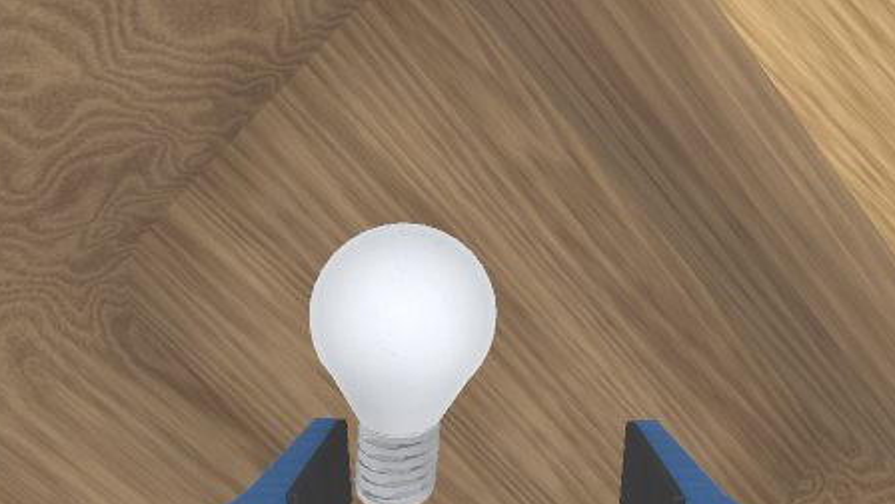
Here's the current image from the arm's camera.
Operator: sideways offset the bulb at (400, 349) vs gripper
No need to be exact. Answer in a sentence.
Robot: The left/right displacement of the bulb at (400, 349) relative to the tool tip is 2 centimeters to the left.
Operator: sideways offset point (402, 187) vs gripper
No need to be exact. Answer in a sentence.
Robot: The left/right displacement of point (402, 187) relative to the tool tip is 3 centimeters to the left.
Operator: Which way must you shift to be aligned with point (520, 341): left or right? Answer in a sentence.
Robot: For alignment with point (520, 341), the direction of travel is right.
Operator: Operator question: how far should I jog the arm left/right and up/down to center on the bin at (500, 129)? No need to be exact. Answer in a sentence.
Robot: The horizontal and vertical correction to target the bin at (500, 129) is 0 centimeters to the right and 9 centimeters up.
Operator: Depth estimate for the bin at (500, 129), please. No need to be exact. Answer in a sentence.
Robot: The bin at (500, 129) appears at a camera distance of 14 centimeters.
